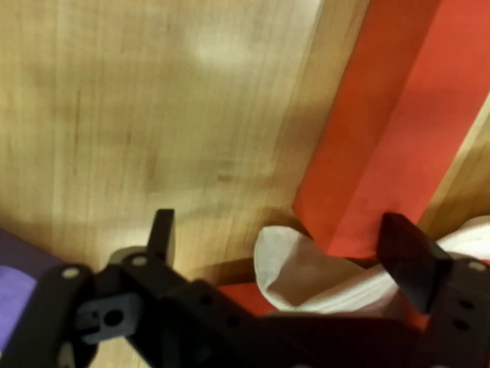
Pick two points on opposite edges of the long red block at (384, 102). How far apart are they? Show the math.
Actual size ≈ 5.1 cm
Edges: (342, 80), (461, 142)
Apparent size = √((461 − 342)² + (142 − 80)²) = 134 px
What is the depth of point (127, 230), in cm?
17.6
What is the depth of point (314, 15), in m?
0.15
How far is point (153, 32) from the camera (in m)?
0.14
